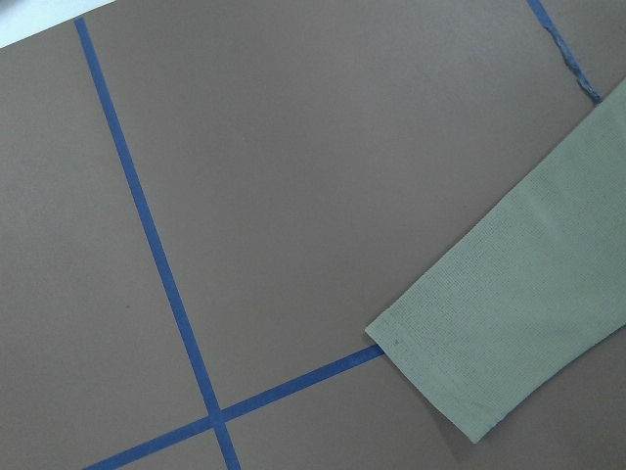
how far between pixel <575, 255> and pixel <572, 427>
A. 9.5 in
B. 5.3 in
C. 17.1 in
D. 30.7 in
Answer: B. 5.3 in
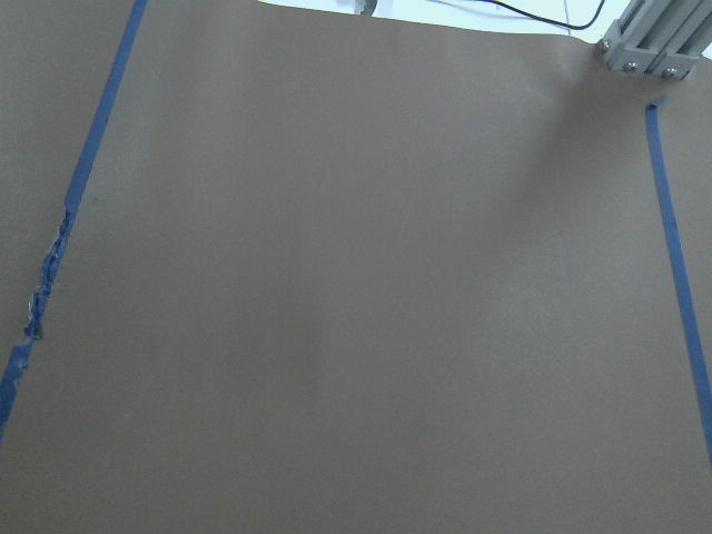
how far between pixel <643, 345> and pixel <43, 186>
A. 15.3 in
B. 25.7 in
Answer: A. 15.3 in
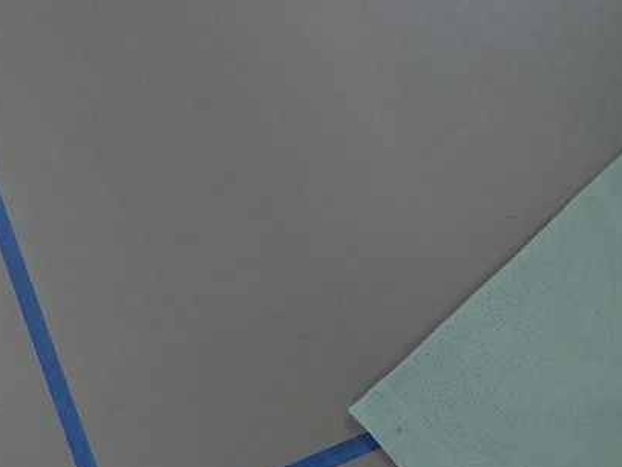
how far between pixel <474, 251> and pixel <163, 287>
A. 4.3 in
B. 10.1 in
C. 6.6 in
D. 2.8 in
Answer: C. 6.6 in
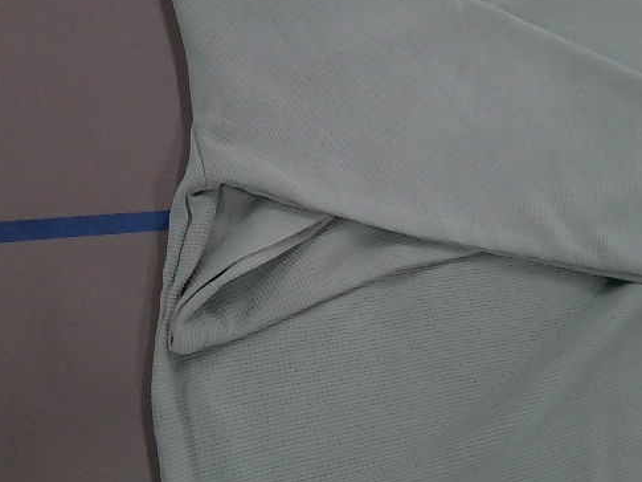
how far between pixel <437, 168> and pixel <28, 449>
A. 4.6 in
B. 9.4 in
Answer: B. 9.4 in
